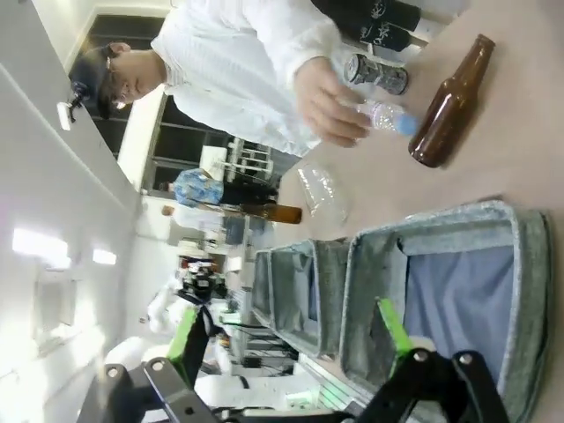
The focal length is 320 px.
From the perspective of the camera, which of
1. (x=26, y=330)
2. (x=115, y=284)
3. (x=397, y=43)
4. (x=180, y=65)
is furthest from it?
(x=115, y=284)

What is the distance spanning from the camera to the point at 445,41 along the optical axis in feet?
1.291

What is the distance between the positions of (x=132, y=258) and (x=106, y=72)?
4657 mm

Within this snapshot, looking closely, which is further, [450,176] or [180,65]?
[180,65]

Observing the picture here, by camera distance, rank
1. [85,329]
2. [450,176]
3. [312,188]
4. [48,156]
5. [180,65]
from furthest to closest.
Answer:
[85,329], [48,156], [312,188], [180,65], [450,176]

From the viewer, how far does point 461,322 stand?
0.324m

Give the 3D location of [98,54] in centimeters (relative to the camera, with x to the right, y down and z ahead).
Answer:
(-46.1, -41.3, 62.6)

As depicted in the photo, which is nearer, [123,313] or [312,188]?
[312,188]

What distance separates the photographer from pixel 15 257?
5.953ft

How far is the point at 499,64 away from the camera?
29.4 centimetres

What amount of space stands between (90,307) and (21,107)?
2.780m

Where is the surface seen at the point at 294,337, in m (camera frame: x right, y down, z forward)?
(0.030, 0.281, 0.720)

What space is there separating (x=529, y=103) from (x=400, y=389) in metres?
0.345

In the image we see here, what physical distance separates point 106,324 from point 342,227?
15.339 feet

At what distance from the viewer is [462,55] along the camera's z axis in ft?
1.184

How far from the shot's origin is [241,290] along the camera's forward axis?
8.246 ft

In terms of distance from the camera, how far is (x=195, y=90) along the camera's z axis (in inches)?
31.72

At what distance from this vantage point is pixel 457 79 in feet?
1.072

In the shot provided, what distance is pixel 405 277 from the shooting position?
442 millimetres

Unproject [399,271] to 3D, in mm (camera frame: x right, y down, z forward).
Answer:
(178, 81, 455)

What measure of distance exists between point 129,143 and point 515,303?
5.611m

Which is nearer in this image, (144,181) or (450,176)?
(450,176)

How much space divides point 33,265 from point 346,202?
2.708m
